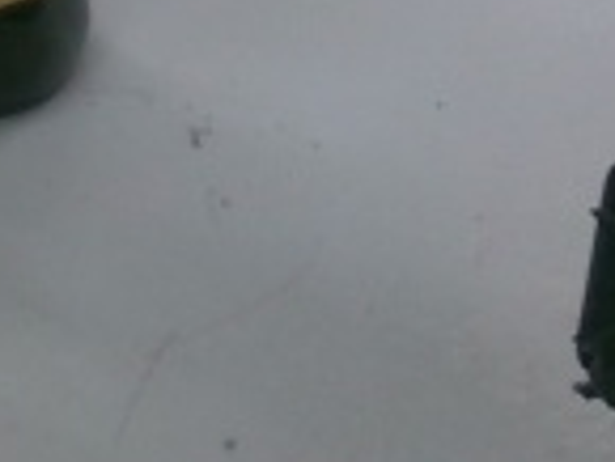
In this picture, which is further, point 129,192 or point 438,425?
point 129,192

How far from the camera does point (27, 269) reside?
19.7cm

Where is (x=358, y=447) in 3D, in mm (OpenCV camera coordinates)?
(8, 38, 175)

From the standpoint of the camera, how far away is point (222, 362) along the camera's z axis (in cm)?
18.5

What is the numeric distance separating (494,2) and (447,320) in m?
0.120

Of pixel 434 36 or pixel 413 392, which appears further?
pixel 434 36

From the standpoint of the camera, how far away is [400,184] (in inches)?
8.82

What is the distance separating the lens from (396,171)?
0.227 metres

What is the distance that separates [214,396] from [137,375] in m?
0.015

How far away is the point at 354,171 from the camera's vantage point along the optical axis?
0.742 ft

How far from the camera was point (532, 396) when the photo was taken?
7.34 inches

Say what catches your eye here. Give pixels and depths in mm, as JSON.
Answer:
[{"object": "tabletop", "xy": [392, 192], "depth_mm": 222}]

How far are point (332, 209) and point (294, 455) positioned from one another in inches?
2.50

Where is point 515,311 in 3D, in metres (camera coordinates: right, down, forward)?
(0.040, 0.015, 0.200)

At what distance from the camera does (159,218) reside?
210 mm

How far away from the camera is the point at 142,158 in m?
0.225

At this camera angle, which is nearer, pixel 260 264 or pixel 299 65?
pixel 260 264

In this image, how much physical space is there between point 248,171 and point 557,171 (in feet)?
0.233
